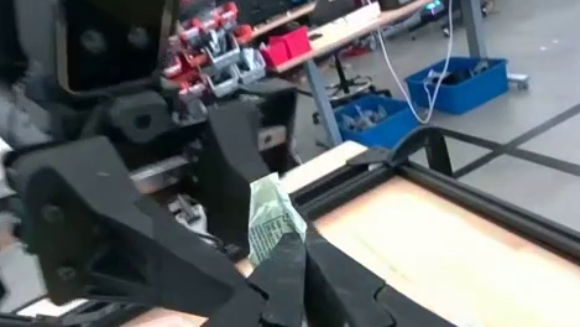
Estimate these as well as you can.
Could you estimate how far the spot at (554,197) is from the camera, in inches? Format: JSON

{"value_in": 65.9}

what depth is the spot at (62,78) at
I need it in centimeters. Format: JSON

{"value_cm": 14.6}

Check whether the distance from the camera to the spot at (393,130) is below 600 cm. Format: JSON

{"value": true}

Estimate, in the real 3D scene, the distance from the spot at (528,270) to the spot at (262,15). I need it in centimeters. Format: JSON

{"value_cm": 356.6}

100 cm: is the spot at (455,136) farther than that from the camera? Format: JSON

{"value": true}

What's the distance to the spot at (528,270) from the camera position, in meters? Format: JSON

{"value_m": 0.378}

